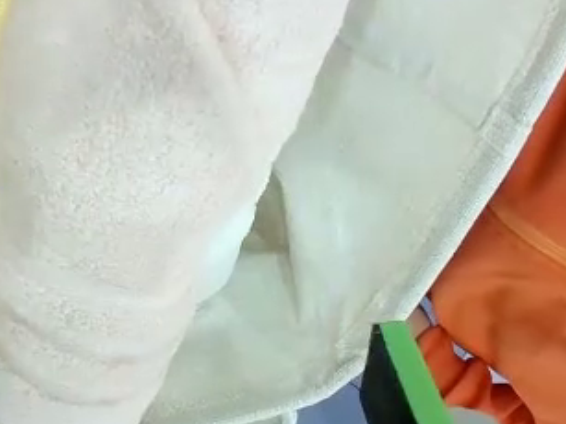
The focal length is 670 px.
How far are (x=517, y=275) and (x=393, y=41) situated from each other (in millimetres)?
303

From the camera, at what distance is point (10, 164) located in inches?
5.74

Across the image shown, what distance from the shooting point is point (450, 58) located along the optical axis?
0.243m

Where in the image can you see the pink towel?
(170, 54)

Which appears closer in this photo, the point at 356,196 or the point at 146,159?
the point at 146,159

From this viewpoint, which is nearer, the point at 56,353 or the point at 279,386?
the point at 56,353

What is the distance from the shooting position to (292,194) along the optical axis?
0.302m

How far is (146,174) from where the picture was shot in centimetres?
14.5

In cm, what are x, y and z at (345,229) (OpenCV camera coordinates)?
(2.7, 0.8, 28.9)

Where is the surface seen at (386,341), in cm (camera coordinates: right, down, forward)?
(2.3, 2.8, 14.4)

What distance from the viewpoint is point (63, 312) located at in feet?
0.531

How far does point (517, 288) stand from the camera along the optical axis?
50.3cm

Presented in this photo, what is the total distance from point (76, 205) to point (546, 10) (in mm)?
170

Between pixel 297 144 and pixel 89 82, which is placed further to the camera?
pixel 297 144

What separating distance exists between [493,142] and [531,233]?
27.5 cm

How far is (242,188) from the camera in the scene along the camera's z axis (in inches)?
6.30

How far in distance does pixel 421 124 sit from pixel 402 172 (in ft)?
0.070

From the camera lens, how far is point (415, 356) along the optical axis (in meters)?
0.141
